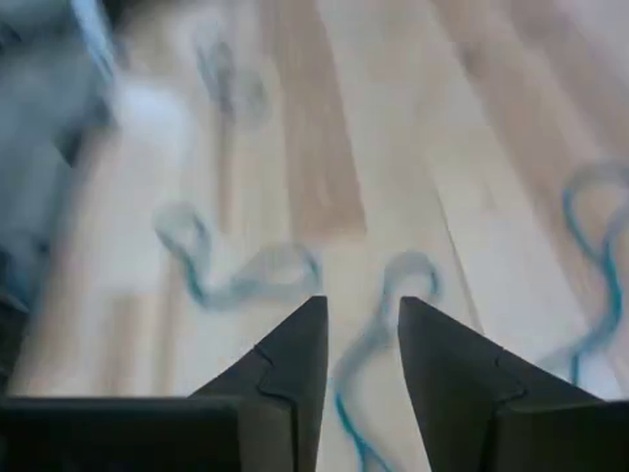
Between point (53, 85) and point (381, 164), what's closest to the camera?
Point (381, 164).
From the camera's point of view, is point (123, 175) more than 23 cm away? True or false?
True.
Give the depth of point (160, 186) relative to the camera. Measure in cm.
Around 33.1 cm.
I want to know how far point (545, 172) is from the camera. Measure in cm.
Around 23.2 cm.
